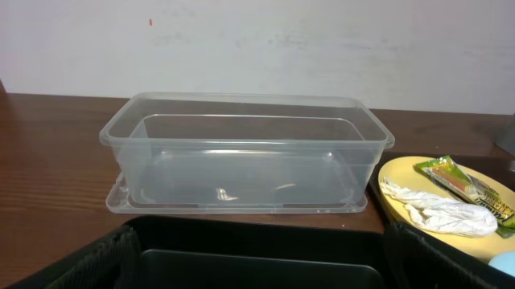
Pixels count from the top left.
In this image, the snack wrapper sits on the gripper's right.
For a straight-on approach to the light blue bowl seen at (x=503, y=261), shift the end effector 214 millimeters right and 119 millimeters down.
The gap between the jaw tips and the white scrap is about 305 millimeters.
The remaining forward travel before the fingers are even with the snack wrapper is 226 millimeters.
